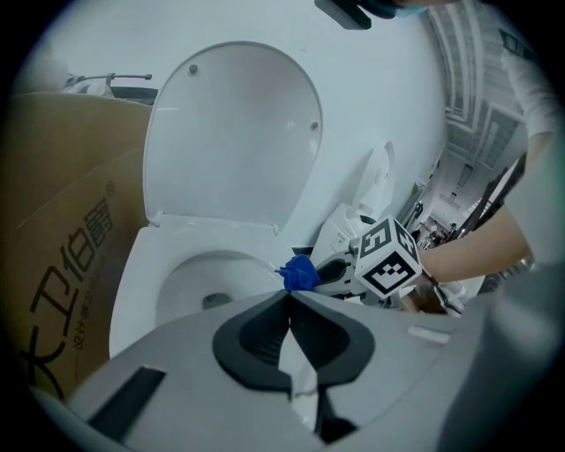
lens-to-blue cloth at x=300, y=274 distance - 23.4 centimeters
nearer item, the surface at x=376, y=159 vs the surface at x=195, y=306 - the surface at x=195, y=306
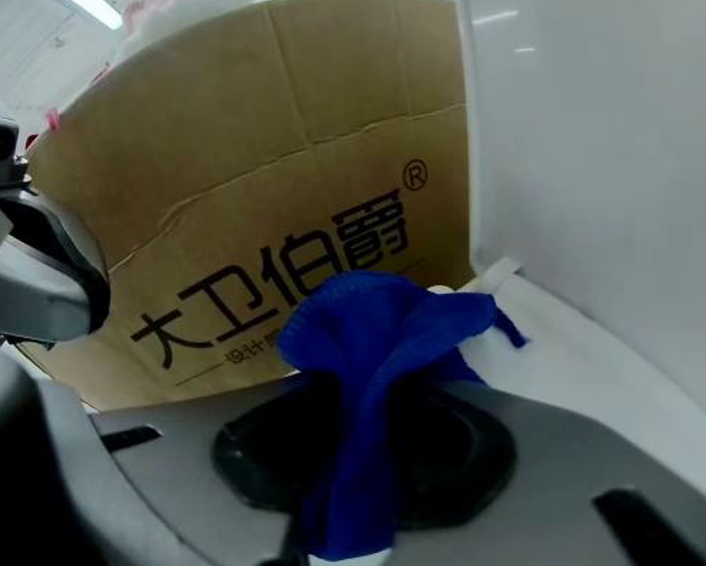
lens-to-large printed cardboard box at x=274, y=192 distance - 17.7 centimeters
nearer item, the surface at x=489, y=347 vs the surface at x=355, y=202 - the surface at x=489, y=347
